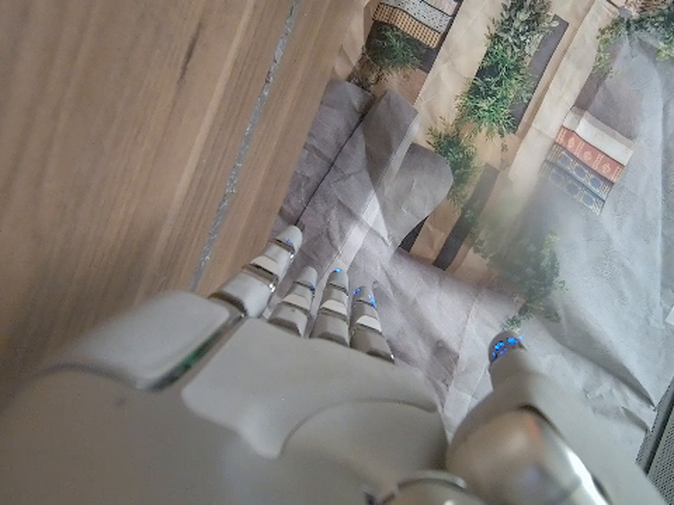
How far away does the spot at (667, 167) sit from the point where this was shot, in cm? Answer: Maybe 54.1 centimeters.
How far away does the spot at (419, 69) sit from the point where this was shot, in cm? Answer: Maybe 52.9 centimeters.
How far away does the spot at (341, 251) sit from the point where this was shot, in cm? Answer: Maybe 54.6 centimeters.
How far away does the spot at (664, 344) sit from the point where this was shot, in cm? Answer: Maybe 55.7 centimeters.
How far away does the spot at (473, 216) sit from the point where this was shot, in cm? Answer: Maybe 53.6 centimeters.
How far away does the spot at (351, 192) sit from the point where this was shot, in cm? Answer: Maybe 56.2 centimeters.
